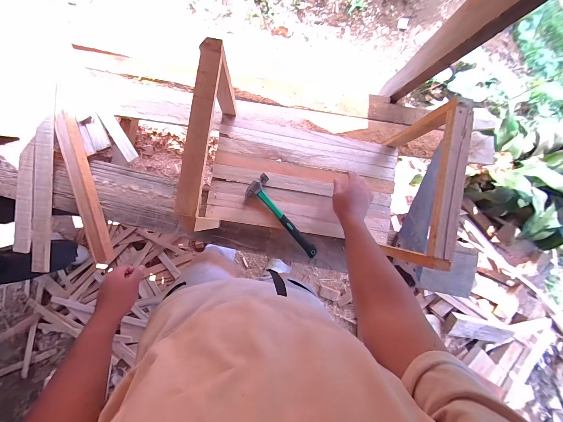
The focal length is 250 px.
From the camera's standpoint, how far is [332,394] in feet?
0.797

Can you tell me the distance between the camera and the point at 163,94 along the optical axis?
0.721m

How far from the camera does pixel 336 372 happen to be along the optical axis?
0.269 meters

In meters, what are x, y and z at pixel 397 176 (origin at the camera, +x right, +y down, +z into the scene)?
(0.613, -0.183, 1.346)

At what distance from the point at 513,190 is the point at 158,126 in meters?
1.467

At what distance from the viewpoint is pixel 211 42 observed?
44.7 centimetres

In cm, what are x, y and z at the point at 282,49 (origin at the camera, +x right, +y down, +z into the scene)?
(0.7, -130.2, 205.2)

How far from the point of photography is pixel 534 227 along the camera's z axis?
1211 millimetres

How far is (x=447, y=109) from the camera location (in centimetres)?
51.9

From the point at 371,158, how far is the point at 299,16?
186.0 centimetres

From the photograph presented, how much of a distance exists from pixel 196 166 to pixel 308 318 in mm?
306

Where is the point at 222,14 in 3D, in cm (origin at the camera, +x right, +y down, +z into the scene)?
(-44.5, -147.6, 190.9)

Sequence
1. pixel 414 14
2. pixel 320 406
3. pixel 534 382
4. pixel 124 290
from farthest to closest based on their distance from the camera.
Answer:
1. pixel 414 14
2. pixel 534 382
3. pixel 124 290
4. pixel 320 406

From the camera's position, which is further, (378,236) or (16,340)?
(16,340)

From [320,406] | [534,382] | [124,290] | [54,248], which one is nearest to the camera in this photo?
[320,406]

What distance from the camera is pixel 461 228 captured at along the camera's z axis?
1.354 m

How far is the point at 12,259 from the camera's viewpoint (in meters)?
0.924

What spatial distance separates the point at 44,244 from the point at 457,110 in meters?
1.036

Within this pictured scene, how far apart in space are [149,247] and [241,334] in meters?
1.142

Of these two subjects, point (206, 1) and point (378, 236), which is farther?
point (206, 1)

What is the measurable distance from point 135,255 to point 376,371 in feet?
4.387

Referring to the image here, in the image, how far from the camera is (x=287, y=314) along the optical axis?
0.387 m

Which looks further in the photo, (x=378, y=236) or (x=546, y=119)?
(x=546, y=119)
